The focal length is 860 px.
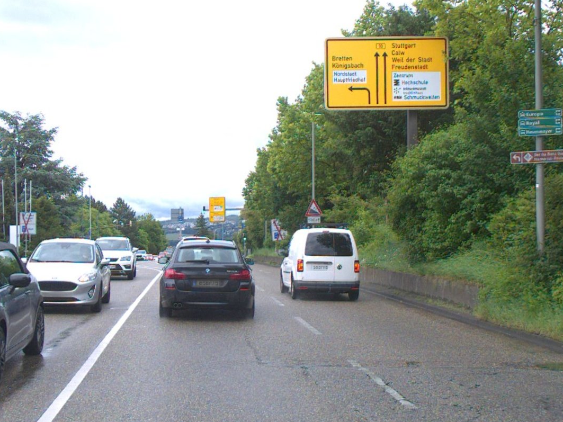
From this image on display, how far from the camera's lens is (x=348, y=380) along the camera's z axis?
9.09 meters

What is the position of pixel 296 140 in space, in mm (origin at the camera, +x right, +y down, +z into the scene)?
(853, -3866, 49421)

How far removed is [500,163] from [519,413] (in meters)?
13.6

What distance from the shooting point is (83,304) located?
1837 cm

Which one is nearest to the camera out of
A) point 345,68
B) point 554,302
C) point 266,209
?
point 554,302

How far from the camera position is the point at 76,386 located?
8346 millimetres

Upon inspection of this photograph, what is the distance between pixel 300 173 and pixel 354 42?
2599 centimetres

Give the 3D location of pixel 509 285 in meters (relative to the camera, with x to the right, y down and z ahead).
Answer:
(4.16, 1.30, 15.94)

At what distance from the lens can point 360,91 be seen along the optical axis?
988 inches

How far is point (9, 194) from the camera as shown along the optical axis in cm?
7670

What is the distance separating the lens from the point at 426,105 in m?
25.3

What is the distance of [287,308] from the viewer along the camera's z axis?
17.8 meters

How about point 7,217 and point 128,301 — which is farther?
point 7,217

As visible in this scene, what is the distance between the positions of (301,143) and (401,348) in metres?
40.8

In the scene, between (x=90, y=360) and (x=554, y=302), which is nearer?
(x=90, y=360)

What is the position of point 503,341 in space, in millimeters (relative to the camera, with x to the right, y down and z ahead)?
(3292, 1851, 12937)

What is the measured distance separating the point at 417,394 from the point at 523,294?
7463 millimetres

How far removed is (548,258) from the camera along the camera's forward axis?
49.8ft

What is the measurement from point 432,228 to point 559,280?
7.58 metres

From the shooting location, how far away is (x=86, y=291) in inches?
668

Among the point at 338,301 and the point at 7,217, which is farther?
the point at 7,217

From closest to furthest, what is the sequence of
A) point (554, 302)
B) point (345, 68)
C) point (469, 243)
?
point (554, 302)
point (469, 243)
point (345, 68)

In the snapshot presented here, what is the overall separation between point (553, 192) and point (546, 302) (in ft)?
7.42
